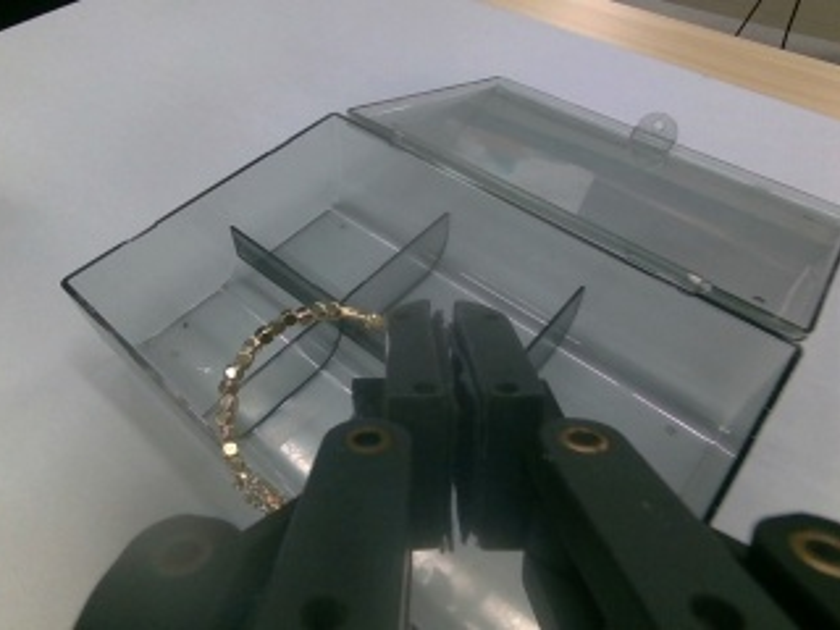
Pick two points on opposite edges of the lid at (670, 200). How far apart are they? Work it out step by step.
Physical size ≈ 19.9 cm
Endpoints: (452, 90), (829, 281)
Size in pixels = √((829 - 452)² + (281 - 90)²) = 423 px
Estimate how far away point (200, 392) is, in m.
0.201
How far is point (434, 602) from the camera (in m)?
0.156
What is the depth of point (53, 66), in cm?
35.0
